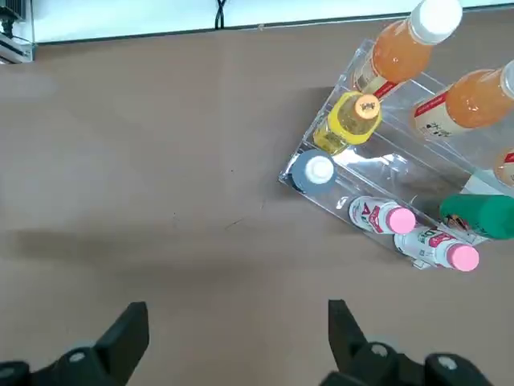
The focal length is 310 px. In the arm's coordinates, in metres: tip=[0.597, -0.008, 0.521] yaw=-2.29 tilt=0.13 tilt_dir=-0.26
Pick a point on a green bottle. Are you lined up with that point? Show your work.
Green bottle: pixel (486, 215)
Going straight down, the gripper lands at: (269, 219)
Gap right in the picture ≈ 0.316 m
Gap up in the picture ≈ 0.020 m
Picture right, in the arm's axes = (cos(yaw), sin(yaw)) = (cos(-2.29), sin(-2.29)) = (-0.659, -0.752)
Picture up, in the arm's axes = (-sin(yaw), cos(yaw)) = (0.752, -0.659)
Move = gap right * picture right + gap up * picture up = 0.316 * (-0.659, -0.752) + 0.020 * (0.752, -0.659) = (-0.193, -0.251) m
Goal = tip + move = (0.597, -0.008) + (-0.193, -0.251) = (0.404, -0.259) m
Distance to move = sqrt((-0.193)^2 + (-0.251)^2) = 0.317 m
Lined up (within 0.02 m)? 0.317 >= 0.02, so no
